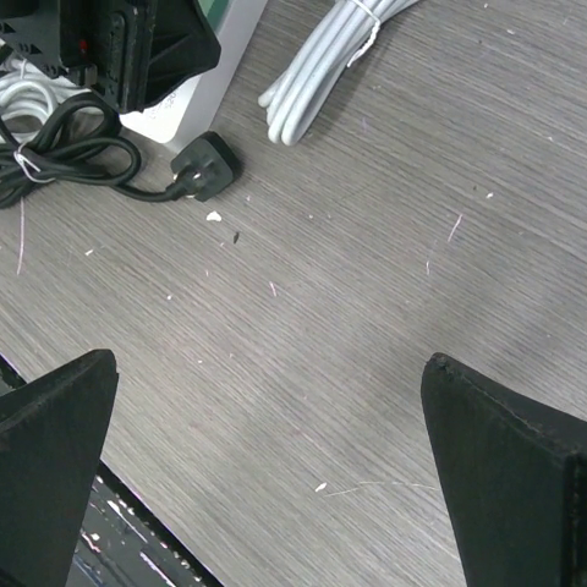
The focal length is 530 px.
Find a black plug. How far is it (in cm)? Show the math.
Location: (207, 165)
Endpoints: (182, 187), (229, 147)
Size in pixels = √((229 − 182)² + (187 − 147)²) = 62 px
Actual size ≈ 3.9 cm
Depth = focal length × actual size ÷ size in pixels = 530 × 3.9 ÷ 62 = 33.3 cm
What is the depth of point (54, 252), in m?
0.403
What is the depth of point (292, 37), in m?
0.336
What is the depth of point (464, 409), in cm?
11.6
